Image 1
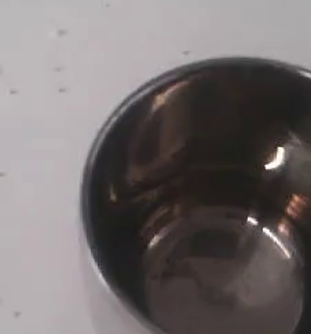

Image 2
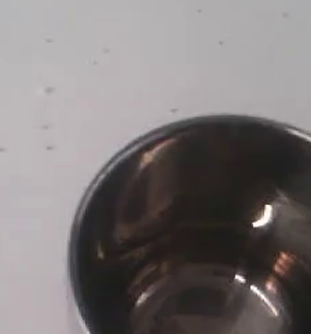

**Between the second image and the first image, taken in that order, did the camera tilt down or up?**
down

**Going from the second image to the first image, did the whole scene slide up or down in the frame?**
up

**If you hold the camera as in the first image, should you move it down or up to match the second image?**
up

